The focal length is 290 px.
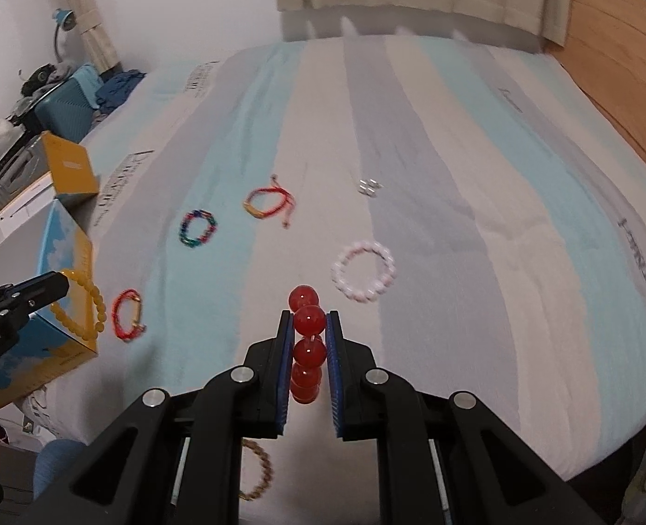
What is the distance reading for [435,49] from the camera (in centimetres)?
75.0

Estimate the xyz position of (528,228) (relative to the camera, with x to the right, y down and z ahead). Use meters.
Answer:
(0.293, -0.045, 0.330)

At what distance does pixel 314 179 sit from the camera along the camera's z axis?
1.385ft

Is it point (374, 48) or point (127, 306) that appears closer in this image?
point (127, 306)

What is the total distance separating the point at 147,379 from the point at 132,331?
0.066 m

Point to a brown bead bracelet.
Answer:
(258, 473)

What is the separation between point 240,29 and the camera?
85.2cm

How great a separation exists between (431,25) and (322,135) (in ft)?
3.008

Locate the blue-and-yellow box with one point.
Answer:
(74, 249)

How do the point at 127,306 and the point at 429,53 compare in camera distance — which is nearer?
the point at 127,306

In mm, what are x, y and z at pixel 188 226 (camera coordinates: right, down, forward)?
(-198, -52, 387)

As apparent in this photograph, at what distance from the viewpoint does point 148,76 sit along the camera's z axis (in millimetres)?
888

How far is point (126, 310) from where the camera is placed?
12.14 inches

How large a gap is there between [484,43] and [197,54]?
1270 mm

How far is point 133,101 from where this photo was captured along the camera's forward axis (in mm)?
814

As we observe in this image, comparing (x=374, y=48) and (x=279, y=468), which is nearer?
(x=279, y=468)

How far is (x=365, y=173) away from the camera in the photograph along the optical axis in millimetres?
421

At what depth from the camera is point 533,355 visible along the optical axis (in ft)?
0.784

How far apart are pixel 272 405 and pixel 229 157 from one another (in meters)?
0.506
